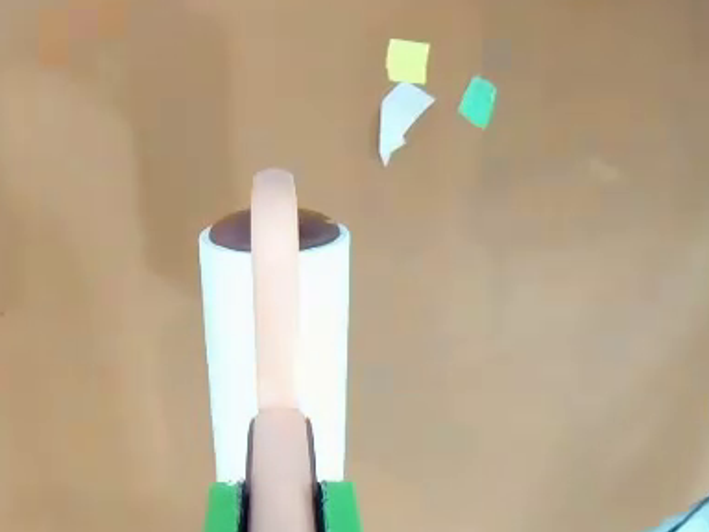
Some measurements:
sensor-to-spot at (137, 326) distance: 32 centimetres
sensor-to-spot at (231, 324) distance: 17 centimetres
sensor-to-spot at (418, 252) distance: 39 centimetres
